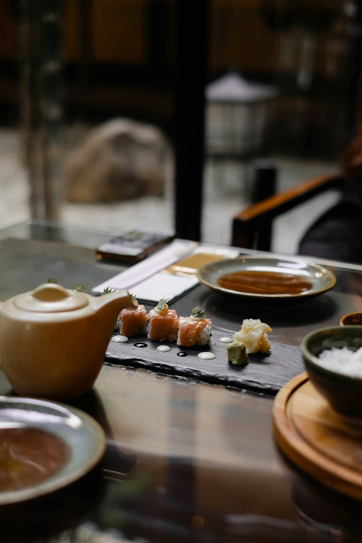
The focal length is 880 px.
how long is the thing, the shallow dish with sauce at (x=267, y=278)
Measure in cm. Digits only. 19.6
